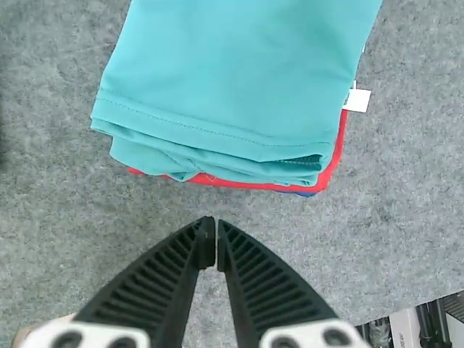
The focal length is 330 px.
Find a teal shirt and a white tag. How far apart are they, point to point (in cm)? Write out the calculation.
Teal shirt: at (239, 72), depth ≈ 19.1 cm
White tag: at (357, 98), depth ≈ 19.3 cm
Gap in the image plane ≈ 7.1 cm
Depth gap = 19.3 - 19.1 = 0.2 cm
Distance = √(gap in the image plane² + depth gap²) = √(7.1² + 0.2²) = 7.1 cm
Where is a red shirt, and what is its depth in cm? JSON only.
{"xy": [239, 183], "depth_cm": 22.9}
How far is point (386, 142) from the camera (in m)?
0.296
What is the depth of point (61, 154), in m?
0.249
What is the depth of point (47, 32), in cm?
23.3
